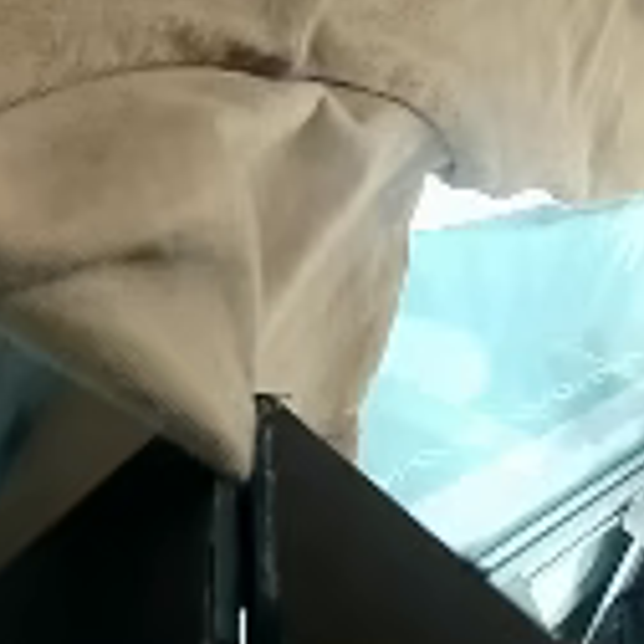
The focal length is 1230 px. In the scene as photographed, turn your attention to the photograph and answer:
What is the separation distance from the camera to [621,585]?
0.691 metres

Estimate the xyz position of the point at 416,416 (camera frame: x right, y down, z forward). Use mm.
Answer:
(28, 28, 369)

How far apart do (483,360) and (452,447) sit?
0.034m

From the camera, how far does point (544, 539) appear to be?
0.542 m

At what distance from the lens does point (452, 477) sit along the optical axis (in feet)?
1.381

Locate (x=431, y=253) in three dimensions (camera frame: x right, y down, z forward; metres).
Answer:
(0.029, -0.018, 0.321)

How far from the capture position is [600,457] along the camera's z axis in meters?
0.563

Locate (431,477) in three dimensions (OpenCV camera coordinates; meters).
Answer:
(0.036, 0.051, 0.406)

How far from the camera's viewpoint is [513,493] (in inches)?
19.13

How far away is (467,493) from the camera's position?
1.452 feet

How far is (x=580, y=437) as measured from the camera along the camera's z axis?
523 millimetres

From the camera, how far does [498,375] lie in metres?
0.407

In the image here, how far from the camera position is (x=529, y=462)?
1.578ft
